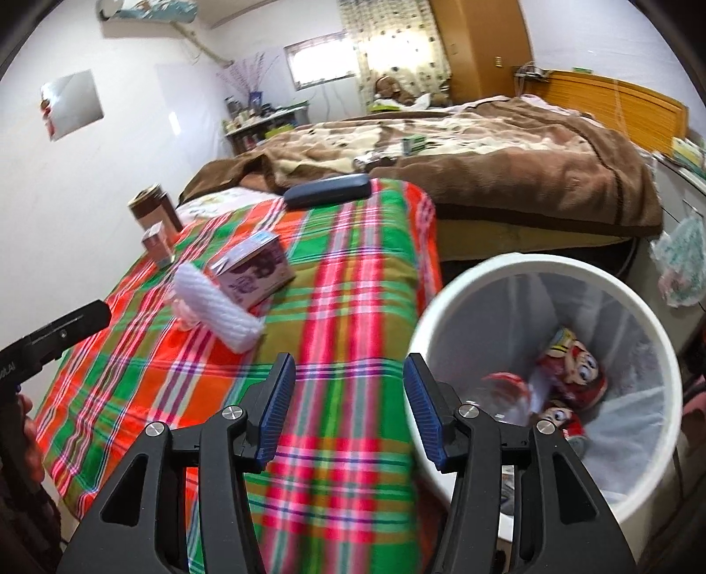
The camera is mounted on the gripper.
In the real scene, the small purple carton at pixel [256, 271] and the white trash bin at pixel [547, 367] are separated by 0.296 m, point to point.
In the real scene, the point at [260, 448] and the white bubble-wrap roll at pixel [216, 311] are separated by 0.163 m, point to point.
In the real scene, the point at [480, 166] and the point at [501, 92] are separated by 1.627 m, point to point.
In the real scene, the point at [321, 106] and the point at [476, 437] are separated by 2.910 m, point to point.
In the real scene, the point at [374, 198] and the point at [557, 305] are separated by 0.285 m, point to point.
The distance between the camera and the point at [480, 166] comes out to 0.545 m.
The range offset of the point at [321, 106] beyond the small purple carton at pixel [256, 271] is 2.003 m.
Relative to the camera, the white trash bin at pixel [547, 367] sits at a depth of 0.202 m.
